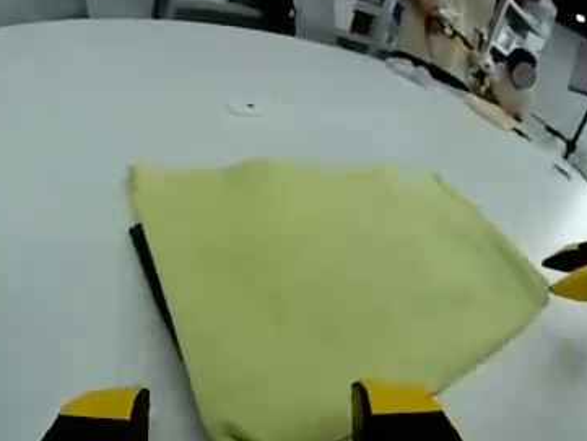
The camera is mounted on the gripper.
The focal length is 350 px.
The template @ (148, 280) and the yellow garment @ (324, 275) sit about 0.106 meters from each other.
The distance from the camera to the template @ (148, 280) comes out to 0.177 meters.
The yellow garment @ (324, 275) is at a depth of 0.215 meters.
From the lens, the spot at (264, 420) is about 0.127 meters away.
